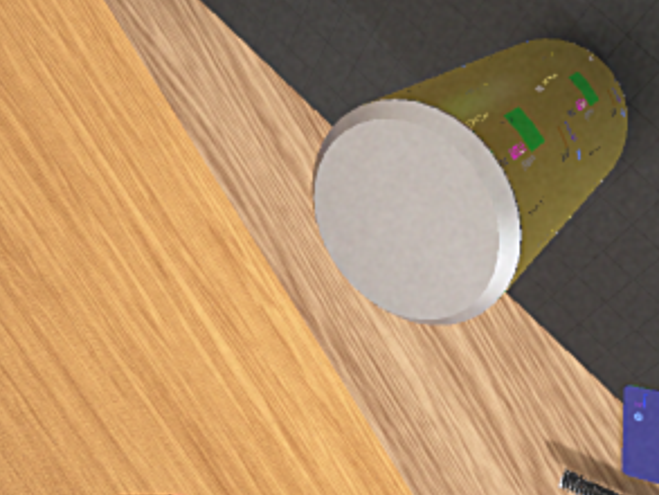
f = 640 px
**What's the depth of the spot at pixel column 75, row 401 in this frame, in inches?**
It's roughly 85.4 in from the lens.

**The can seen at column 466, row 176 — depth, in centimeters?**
15.4 cm or so.

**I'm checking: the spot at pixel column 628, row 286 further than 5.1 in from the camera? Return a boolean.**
true

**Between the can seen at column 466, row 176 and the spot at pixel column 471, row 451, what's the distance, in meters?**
I'd say 0.254 m.

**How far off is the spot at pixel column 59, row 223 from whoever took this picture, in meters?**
About 1.765 m.

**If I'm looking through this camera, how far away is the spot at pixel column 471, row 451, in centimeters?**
Depth: 36.3 cm.

